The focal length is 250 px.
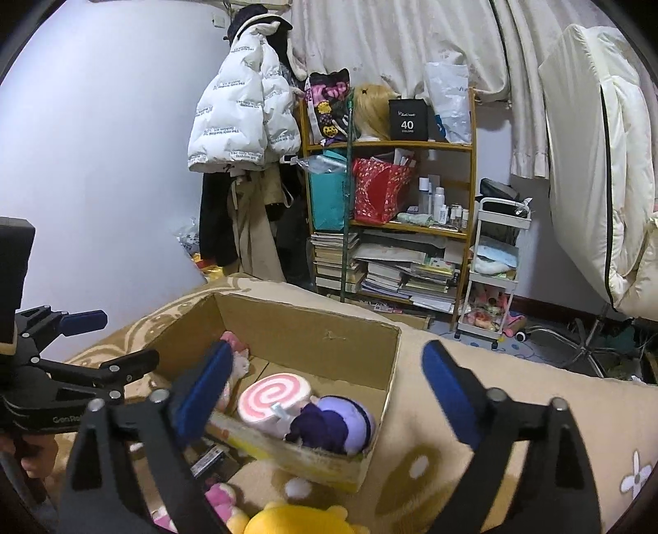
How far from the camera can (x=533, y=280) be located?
0.935m

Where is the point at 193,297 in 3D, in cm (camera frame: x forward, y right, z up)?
(57.1, -33.4, -6.1)

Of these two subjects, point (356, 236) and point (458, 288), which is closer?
point (458, 288)

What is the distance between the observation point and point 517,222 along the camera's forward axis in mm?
654

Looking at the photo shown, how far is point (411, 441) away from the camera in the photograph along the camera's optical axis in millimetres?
225

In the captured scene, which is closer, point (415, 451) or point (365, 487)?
point (365, 487)

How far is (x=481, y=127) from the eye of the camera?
825 mm

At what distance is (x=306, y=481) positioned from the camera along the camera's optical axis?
192 millimetres

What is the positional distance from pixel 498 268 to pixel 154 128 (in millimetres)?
1627

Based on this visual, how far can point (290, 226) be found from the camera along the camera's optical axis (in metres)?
1.233

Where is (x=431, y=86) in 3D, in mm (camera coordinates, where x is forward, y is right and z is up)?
(680, 378, 681)

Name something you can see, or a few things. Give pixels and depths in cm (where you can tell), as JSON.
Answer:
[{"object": "box", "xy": [312, 329], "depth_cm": 28.2}, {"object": "yellow plush", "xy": [295, 519]}]

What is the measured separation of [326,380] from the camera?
31.3cm

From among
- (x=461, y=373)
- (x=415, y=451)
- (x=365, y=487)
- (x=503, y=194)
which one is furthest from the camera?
(x=503, y=194)

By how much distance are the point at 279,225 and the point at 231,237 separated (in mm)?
242

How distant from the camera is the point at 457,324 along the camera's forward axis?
951 millimetres

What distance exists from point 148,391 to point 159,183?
43.34 inches

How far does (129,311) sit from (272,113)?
114.6 centimetres
